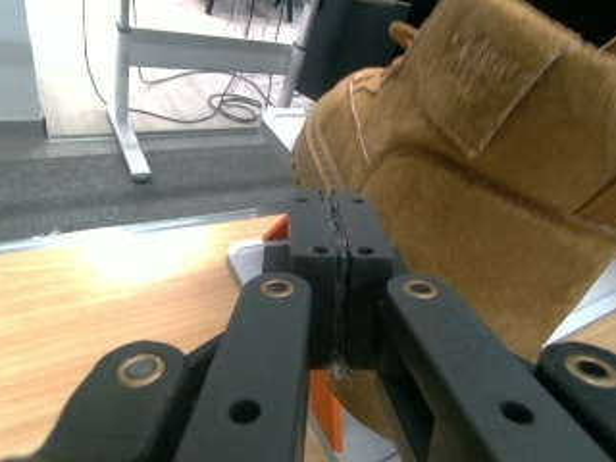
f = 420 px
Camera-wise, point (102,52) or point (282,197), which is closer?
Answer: Point (282,197)
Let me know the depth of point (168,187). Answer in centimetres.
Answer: 146 cm
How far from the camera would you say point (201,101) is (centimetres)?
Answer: 200 cm
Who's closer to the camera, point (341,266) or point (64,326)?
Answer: Point (341,266)
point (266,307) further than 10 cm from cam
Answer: Nope
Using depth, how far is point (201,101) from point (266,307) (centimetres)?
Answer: 210 cm
